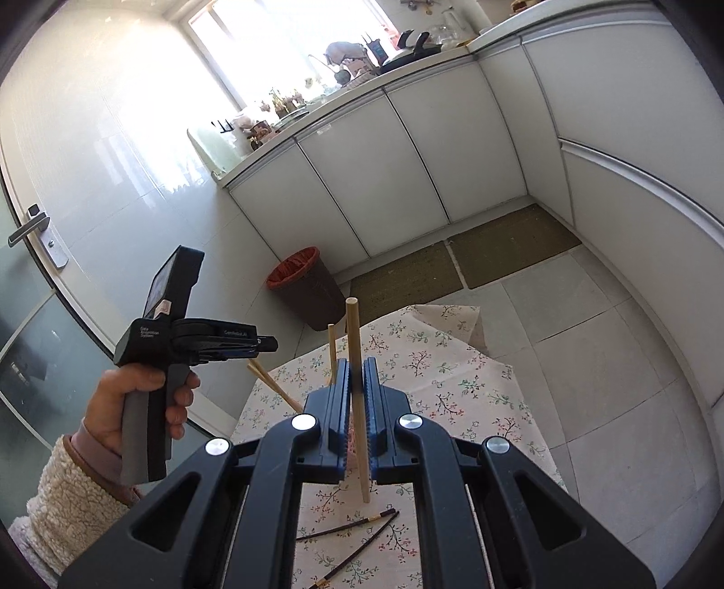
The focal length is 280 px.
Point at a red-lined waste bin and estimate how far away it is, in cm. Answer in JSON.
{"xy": [300, 281], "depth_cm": 105.0}
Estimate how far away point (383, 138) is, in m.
0.940
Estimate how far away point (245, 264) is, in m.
1.095
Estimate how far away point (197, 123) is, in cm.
98.8
